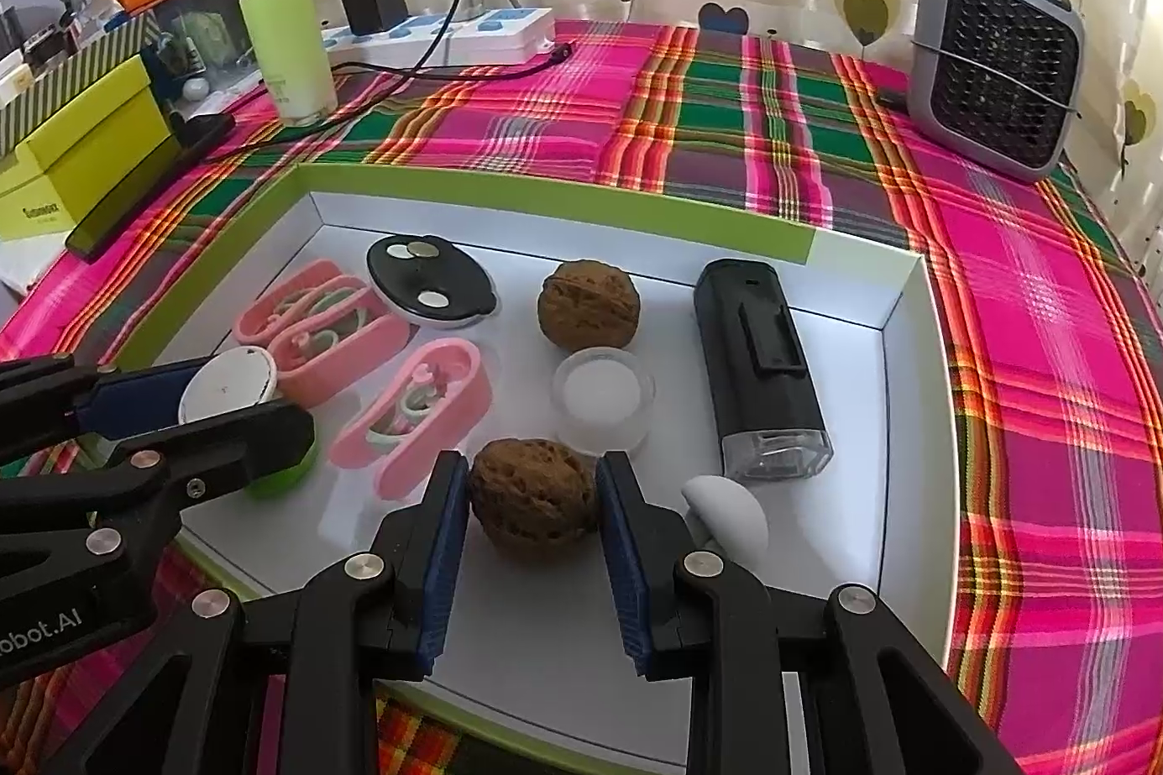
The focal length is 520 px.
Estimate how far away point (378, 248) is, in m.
0.169
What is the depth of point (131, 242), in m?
0.259
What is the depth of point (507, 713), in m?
0.095
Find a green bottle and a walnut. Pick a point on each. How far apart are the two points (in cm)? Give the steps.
Green bottle: at (276, 7), depth ≈ 25.3 cm
Walnut: at (589, 302), depth ≈ 14.3 cm
Gap in the image plane ≈ 26.9 cm
Depth gap = 25.3 − 14.3 = 11.0 cm
Distance = √(gap in the image plane² + depth gap²) = √(26.9² + 11.0²) = 29.1 cm
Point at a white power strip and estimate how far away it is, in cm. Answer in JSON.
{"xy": [505, 37], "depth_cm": 31.7}
